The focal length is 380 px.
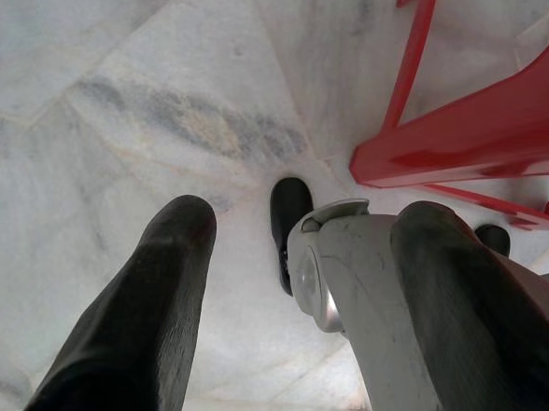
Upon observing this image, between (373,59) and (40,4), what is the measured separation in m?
0.533

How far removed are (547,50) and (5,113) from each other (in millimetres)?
719

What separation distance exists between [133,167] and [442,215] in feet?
1.966

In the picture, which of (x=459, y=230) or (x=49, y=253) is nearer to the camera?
(x=459, y=230)

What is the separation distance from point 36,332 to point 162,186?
0.339 m

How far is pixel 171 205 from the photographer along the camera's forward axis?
0.316 ft

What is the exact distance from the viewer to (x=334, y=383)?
2.152 feet

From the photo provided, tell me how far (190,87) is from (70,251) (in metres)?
0.341

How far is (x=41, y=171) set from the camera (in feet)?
2.046

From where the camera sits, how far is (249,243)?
633 millimetres

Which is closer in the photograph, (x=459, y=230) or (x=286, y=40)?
(x=459, y=230)

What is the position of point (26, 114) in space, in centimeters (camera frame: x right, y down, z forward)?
(-40.2, -14.9, 61.4)

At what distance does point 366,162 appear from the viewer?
21.67 inches

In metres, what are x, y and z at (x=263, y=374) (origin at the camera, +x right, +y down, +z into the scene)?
(-0.019, 0.293, 0.654)

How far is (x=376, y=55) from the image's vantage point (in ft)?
1.985

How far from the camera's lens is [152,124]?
0.615 m

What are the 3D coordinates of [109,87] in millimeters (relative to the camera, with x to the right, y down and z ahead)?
(-265, -191, 609)

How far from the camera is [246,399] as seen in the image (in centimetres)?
65.8

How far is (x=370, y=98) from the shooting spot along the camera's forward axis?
610 millimetres

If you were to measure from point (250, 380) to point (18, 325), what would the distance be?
1.353 feet

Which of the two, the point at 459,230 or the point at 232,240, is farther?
the point at 232,240
